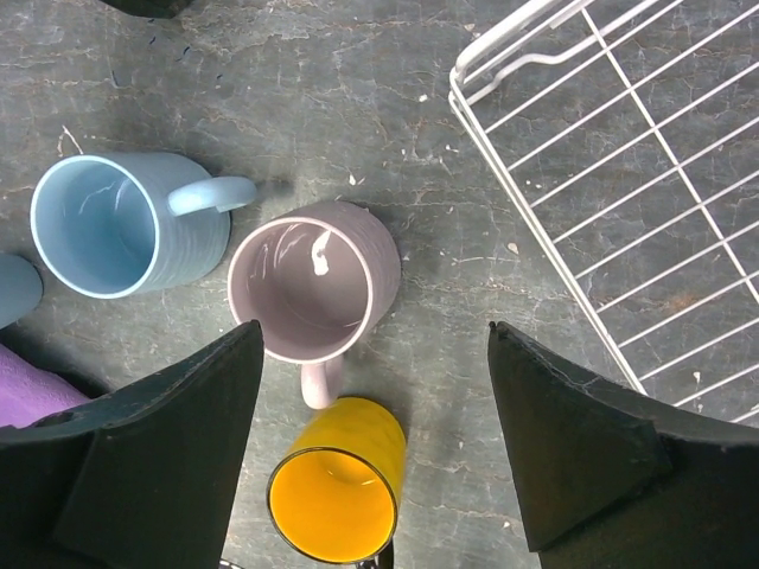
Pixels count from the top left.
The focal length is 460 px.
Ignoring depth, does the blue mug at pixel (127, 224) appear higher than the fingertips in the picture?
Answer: yes
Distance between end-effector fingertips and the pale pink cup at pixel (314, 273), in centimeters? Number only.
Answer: 21.8
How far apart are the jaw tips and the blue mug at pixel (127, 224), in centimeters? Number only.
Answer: 29.3
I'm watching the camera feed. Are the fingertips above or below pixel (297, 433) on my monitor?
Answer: above
